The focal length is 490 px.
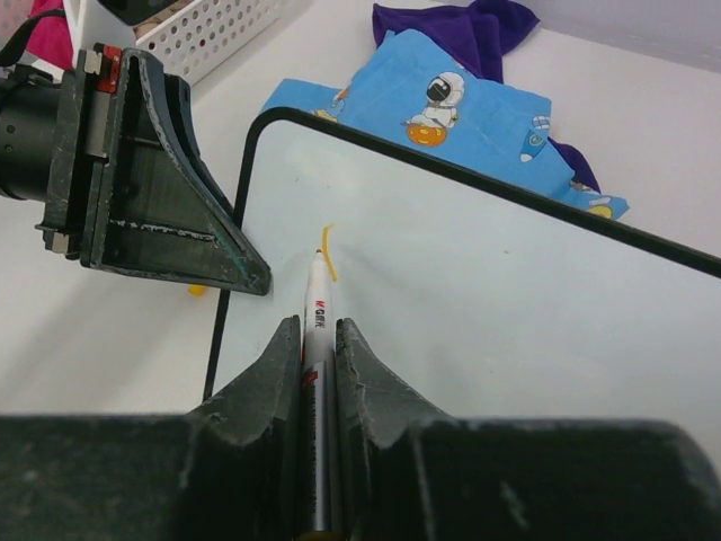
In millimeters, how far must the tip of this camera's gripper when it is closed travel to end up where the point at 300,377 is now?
37

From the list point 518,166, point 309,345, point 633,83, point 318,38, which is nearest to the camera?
point 309,345

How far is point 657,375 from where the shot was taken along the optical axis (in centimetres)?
17.8

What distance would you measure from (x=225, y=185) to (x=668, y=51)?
0.481 m

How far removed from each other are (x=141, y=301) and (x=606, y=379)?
333 mm

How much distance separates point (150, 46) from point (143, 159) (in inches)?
11.71

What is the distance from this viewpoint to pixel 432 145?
429mm

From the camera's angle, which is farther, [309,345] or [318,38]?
[318,38]

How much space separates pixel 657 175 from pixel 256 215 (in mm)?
382

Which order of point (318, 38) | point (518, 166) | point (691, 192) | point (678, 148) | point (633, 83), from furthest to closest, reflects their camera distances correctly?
point (318, 38), point (633, 83), point (678, 148), point (691, 192), point (518, 166)

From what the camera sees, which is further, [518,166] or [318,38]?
[318,38]

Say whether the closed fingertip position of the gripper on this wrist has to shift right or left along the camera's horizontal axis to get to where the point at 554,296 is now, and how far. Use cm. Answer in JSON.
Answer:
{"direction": "right", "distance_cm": 8.5}

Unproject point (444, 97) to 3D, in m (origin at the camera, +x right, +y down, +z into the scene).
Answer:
(0.076, -0.158, 0.450)

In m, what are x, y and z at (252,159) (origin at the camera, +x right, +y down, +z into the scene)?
(-0.051, -0.052, 0.226)

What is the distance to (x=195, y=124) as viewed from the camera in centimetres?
49.2

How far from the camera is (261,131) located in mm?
220

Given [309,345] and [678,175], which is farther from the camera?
[678,175]

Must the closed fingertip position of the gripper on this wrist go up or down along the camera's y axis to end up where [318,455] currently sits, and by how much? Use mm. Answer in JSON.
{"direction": "down", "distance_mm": 20}

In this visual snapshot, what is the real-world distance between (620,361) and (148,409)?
11.70 inches

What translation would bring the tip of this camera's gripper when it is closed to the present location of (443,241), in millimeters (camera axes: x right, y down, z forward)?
(46, -29, 54)

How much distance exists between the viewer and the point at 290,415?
0.087 m

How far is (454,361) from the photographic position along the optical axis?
21.1cm

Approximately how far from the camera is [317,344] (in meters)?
0.134

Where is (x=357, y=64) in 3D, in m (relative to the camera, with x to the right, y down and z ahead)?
(-0.004, -0.226, 0.537)

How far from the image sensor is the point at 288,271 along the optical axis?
0.236 m

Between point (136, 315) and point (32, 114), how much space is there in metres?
0.204

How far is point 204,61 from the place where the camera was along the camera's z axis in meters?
0.516
